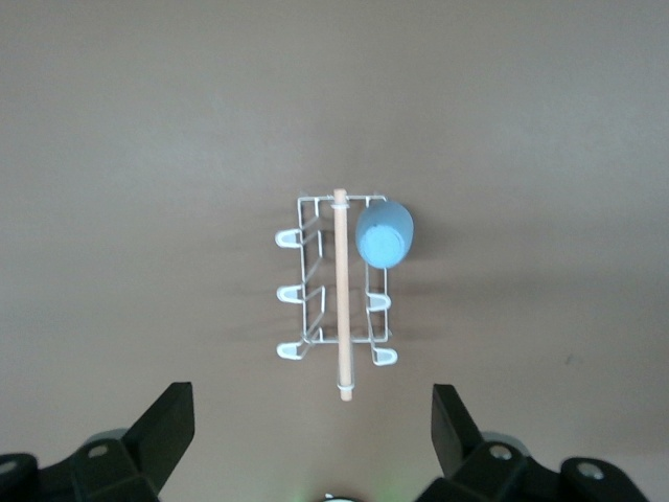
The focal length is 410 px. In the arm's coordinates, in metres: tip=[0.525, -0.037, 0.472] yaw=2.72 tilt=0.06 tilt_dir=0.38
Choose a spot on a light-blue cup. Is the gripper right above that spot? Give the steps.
Light-blue cup: pixel (384, 230)
Spot straight below the gripper: (339, 276)
Gap right in the image ≈ 0.052 m
Gap up in the image ≈ 0.051 m
Image right, in the arm's axes = (cos(yaw), sin(yaw)) = (cos(2.72), sin(2.72)) = (-0.912, 0.409)
Image up, in the arm's axes = (-sin(yaw), cos(yaw)) = (-0.409, -0.912)
Move = gap right × image right + gap up × image up = 0.052 × (-0.912, 0.409) + 0.051 × (-0.409, -0.912) = (-0.068, -0.025) m
Goal = tip + move = (0.525, -0.037) + (-0.068, -0.025) = (0.457, -0.062) m
Distance to move = √((-0.068)² + (-0.025)²) = 0.072 m
Lined up (within 0.02 m)? 0.072 ≥ 0.02, so no
